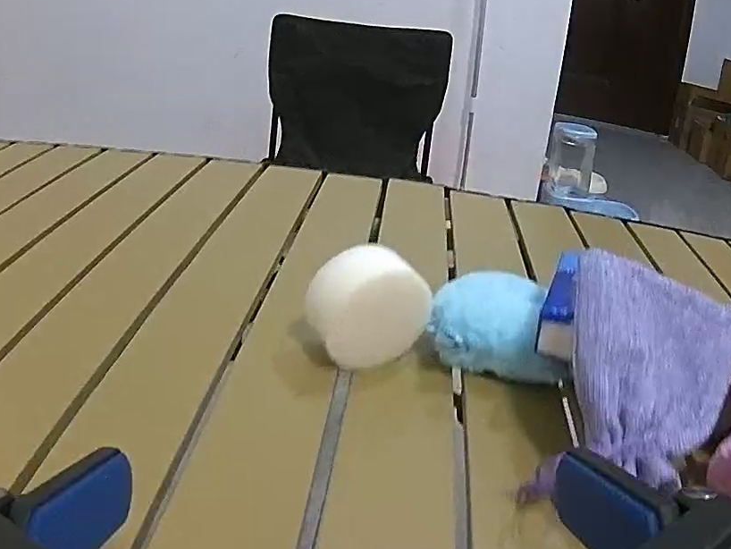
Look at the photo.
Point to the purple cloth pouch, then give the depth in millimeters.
column 644, row 360, 263 millimeters
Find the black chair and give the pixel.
column 358, row 92
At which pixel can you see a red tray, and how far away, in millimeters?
not in view
